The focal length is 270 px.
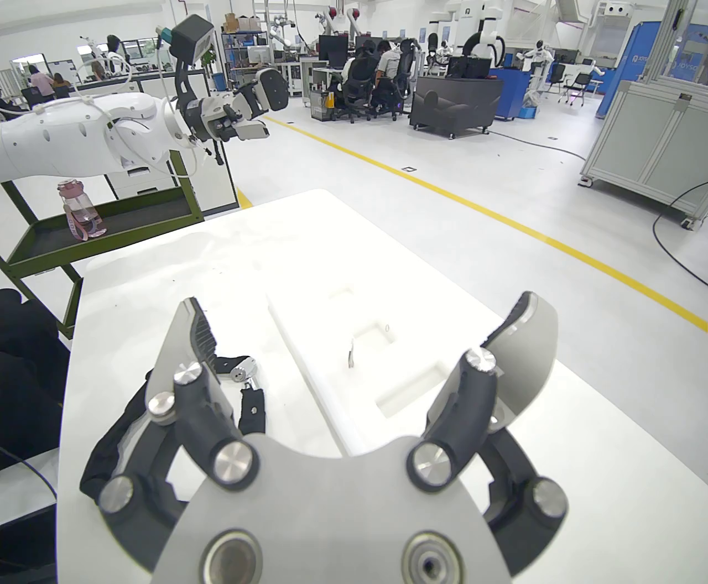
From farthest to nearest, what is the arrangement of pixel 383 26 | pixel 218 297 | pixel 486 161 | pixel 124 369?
pixel 383 26 → pixel 486 161 → pixel 218 297 → pixel 124 369

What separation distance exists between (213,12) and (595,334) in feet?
23.502

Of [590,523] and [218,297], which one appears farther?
[218,297]

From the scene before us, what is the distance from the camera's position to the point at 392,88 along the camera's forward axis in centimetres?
384.1

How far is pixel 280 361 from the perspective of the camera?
1.212 ft

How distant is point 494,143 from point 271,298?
3818 millimetres

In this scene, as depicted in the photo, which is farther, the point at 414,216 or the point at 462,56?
the point at 462,56

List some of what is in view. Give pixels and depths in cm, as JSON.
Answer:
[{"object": "key", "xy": [350, 356], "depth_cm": 33.0}, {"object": "lock cylinder", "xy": [243, 372], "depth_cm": 35.4}, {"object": "pink bottle", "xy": [79, 215], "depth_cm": 81.4}, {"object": "tray", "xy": [332, 399], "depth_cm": 29.2}]

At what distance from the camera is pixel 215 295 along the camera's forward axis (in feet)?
1.511

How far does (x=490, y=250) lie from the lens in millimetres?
1595

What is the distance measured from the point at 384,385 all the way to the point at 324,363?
75mm

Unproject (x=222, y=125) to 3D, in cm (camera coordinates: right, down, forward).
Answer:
(-17.9, -23.1, 37.8)

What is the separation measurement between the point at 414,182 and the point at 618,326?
1.698 metres

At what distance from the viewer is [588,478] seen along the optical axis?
0.254 m

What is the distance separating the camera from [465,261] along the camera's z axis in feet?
4.965

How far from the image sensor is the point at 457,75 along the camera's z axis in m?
2.953

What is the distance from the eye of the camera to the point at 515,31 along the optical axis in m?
4.479

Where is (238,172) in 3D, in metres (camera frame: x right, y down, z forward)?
(-0.988, -1.023, 2.411)
